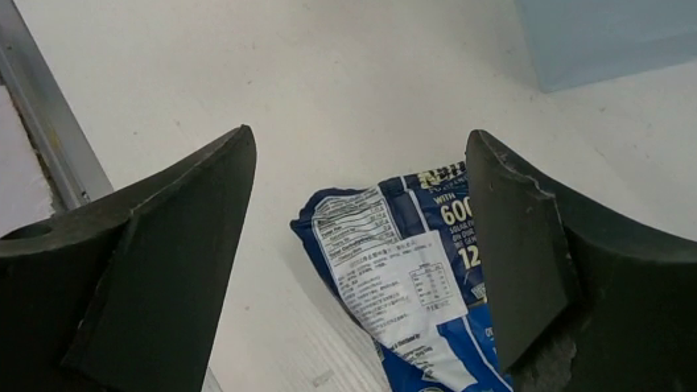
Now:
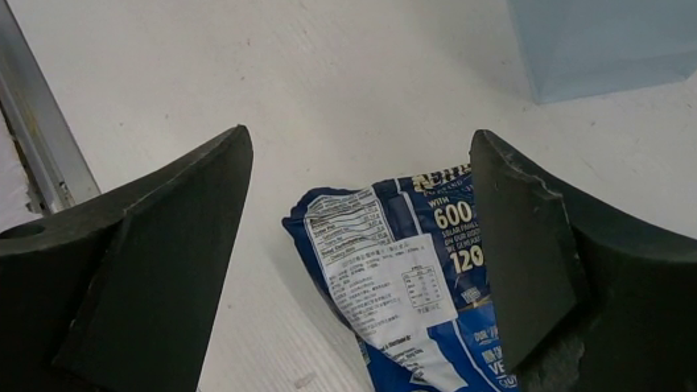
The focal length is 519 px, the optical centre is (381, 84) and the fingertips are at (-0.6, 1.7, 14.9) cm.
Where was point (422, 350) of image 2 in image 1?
[432, 348]
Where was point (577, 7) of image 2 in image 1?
out of view
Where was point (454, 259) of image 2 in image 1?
[463, 255]
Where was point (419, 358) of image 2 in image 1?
[428, 356]
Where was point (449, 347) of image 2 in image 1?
[459, 344]
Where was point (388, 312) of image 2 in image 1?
[397, 311]
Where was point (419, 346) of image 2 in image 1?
[428, 344]
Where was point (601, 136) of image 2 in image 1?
[611, 122]
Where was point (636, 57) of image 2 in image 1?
[643, 40]
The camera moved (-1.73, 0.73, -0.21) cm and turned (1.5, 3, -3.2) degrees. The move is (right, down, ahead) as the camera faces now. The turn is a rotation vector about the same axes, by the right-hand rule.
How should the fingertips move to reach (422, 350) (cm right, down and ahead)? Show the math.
In image 1: (432, 348)
Lens distortion: small
Corrected for the turn = (432, 348) rotated by (-1.5, -3, 3.2) degrees = (390, 366)
Parallax in x = 390 - 422 = -32 px
Pixels from centre = 390 - 381 = 9 px
Depth = (focal length · move right - pixels from centre · move ahead) / parallax = (519 · (-1.73) - 9 · (-0.21)) / (-32) = (-897.87 - (-1.89)) / (-32) = -895.98 / (-32) = 28.0 cm
Right of the camera = (x - centre x) · depth / focal length = (422 - 381) · 28.0 / 519 = 2.2 cm
Down from the camera = (y - centre y) · depth / focal length = (350 - 84) · 28.0 / 519 = 14.4 cm
From the fingertips = (right, down, depth) - fingertips = (2.2, 14.4, 28.0) - (-0.6, 1.7, 14.9) = (2.8, 12.7, 13.1) cm
If I closed now, would that point be between the fingertips? no
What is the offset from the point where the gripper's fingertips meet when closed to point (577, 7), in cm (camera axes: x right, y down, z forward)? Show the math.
In image 1: out of view, so can't triangulate
Depth by eye ≈ 27.6 cm
Right of the camera = (x - centre x) · depth / focal length = (577 - 381) · 27.6 / 519 = 10.4 cm
Down from the camera = (y - centre y) · depth / focal length = (7 - 84) · 27.6 / 519 = -4.1 cm
From the fingertips = (right, down, depth) - fingertips = (10.4, -4.1, 27.6) - (-0.6, 1.7, 14.9) = (11.0, -5.8, 12.7) cm
If I closed now, would that point be between the fingertips? no
